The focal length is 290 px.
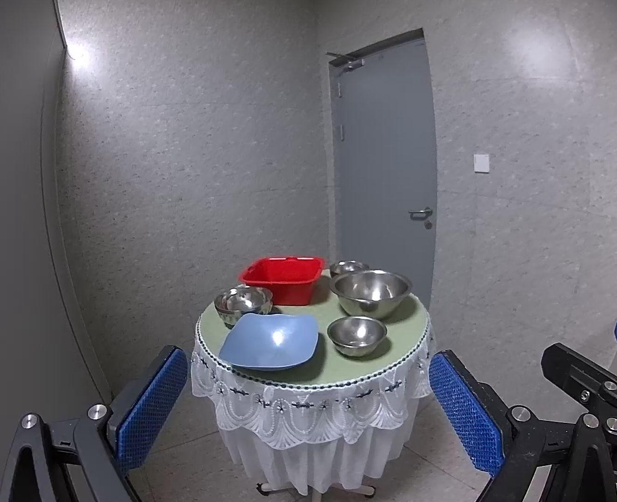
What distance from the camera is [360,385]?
0.53 m

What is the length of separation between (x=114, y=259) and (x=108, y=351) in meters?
0.61

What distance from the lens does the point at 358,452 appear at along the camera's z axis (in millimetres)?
545

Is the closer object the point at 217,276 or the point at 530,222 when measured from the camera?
the point at 530,222

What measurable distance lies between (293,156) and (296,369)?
5.999 feet

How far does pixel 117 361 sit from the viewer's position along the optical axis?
4.918ft

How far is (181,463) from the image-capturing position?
1053 mm

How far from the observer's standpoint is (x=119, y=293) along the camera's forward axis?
1475mm

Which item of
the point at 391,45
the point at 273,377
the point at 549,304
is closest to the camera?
the point at 273,377

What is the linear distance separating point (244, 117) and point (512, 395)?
2.45m

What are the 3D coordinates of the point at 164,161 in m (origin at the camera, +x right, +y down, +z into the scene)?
(-0.842, -0.528, 1.505)

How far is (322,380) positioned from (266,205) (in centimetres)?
166.2

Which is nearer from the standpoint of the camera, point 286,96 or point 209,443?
point 209,443

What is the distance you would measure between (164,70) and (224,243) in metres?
1.21

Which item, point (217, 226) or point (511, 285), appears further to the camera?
point (217, 226)

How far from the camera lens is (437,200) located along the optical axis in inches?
59.57

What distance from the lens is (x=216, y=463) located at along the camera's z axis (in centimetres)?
108.0

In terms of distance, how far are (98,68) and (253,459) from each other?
1908 mm

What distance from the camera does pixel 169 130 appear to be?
1.47m

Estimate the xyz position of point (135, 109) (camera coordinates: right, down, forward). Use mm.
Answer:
(-969, -805, 1285)

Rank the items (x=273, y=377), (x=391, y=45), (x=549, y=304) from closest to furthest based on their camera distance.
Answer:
1. (x=273, y=377)
2. (x=549, y=304)
3. (x=391, y=45)

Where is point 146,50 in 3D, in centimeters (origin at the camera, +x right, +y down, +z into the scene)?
(-93.9, -118.0, 119.7)

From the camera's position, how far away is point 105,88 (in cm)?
111.9
